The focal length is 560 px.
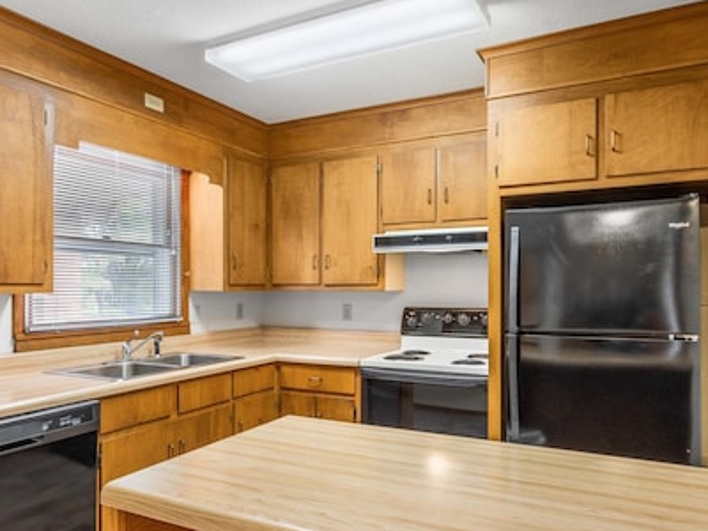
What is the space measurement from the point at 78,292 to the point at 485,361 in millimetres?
2215

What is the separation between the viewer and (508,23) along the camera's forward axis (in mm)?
2431

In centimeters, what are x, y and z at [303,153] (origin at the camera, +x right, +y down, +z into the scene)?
(-34, -76, 390)

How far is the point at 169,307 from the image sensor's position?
11.8 feet

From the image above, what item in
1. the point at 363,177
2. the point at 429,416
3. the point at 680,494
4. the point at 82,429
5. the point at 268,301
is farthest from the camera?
the point at 268,301

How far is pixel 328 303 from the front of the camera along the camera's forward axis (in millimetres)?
4052

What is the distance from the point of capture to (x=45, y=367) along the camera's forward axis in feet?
9.03

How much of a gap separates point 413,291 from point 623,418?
1.66 metres

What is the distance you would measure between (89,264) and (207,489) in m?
2.36

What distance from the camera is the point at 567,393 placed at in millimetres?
2416

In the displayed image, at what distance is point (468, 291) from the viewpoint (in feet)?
11.5

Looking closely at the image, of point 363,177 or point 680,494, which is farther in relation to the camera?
point 363,177

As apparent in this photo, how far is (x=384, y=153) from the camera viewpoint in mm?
3571

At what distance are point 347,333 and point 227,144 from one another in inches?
58.7

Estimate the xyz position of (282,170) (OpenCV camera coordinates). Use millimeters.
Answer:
(-493, -658, 3987)

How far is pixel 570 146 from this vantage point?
2506 millimetres

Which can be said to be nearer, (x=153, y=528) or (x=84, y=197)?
(x=153, y=528)

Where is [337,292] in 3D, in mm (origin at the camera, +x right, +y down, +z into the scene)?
(-112, 200, 4007)

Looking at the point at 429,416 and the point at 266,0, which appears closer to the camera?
the point at 266,0

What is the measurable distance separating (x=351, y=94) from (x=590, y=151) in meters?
1.49

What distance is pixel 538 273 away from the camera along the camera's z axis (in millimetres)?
2502

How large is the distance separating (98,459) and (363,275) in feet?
6.08

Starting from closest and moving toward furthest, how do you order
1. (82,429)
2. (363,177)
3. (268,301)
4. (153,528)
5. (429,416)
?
(153,528)
(82,429)
(429,416)
(363,177)
(268,301)
